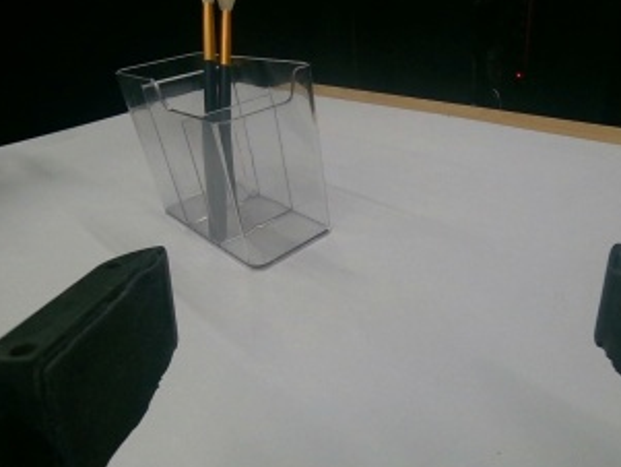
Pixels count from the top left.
Is distance camera to the point at x=510, y=13 smaller than 100 centimeters? Reply YES or NO. -> NO
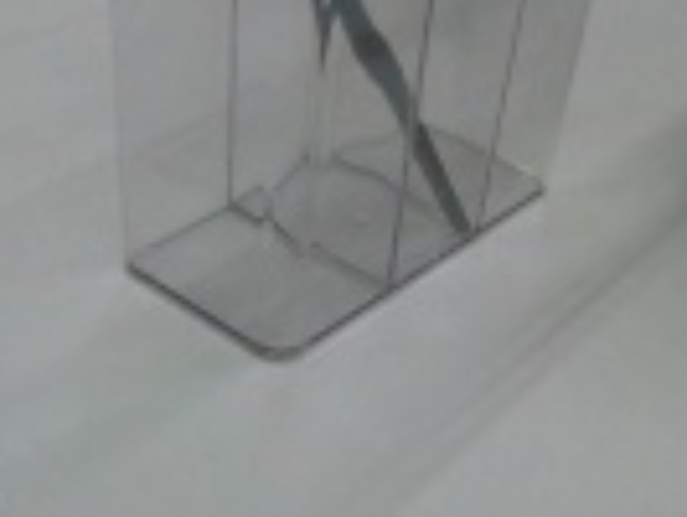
Is distance camera to the point at x=95, y=173 smaller than 20 centimeters? Reply YES or NO. -> NO
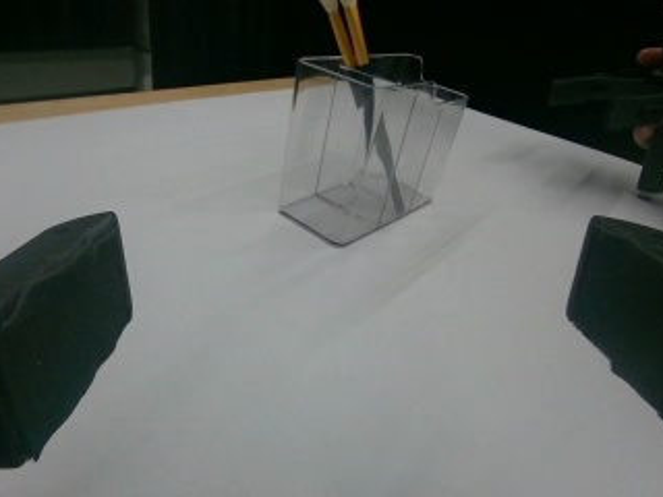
Is distance camera to the point at x=566, y=193 smaller than 22 centimeters? Reply YES or NO. -> NO
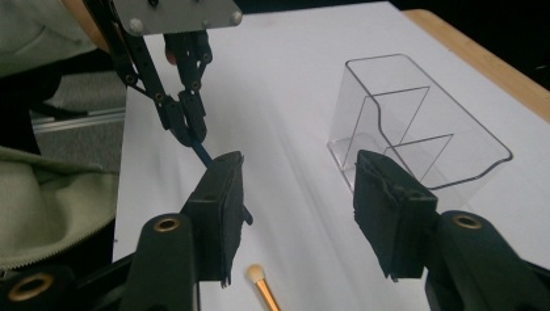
Is distance camera to the point at x=151, y=79 smaller than 30 centimeters? Reply YES or NO. -> YES
